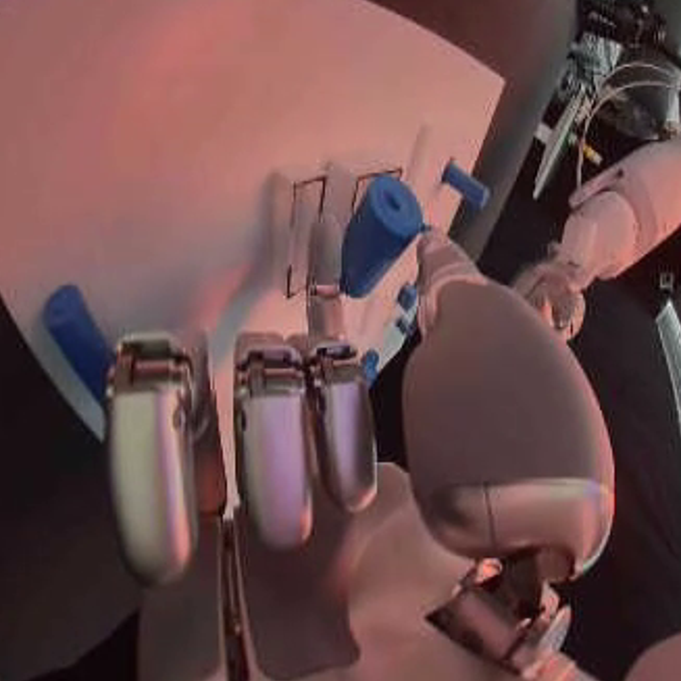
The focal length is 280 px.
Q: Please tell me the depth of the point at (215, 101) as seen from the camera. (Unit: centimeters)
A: 7.8 cm
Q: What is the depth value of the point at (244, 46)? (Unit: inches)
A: 2.9 in
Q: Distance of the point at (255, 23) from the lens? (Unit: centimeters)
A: 6.9 cm
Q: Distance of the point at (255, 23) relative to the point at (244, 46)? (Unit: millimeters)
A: 8 mm
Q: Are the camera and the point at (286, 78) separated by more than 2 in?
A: Yes
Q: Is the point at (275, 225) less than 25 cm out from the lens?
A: Yes
